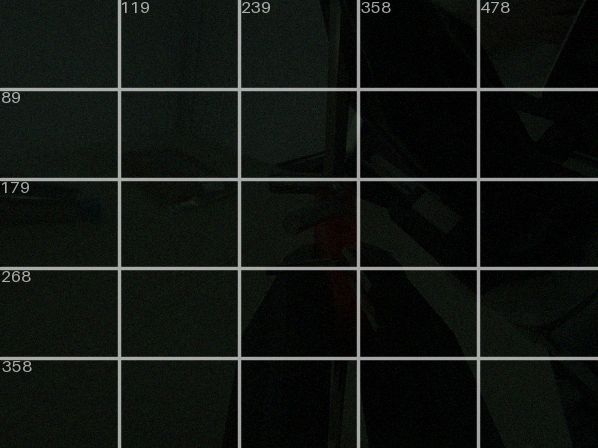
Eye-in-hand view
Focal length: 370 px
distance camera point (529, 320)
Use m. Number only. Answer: 0.115
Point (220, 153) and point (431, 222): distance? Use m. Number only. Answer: 0.737
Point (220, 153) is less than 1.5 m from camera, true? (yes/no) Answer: yes
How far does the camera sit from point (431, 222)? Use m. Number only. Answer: 0.106
